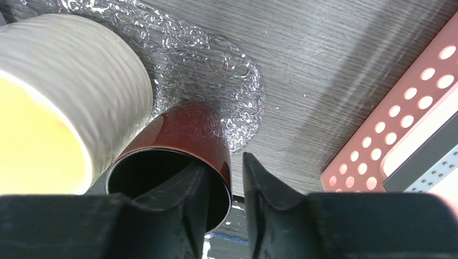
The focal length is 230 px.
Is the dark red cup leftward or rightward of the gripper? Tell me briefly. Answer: My answer: left.
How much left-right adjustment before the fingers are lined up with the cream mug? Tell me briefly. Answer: 6.9 cm to the left or so.
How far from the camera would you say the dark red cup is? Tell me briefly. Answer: Roughly 12.2 cm from the viewpoint.
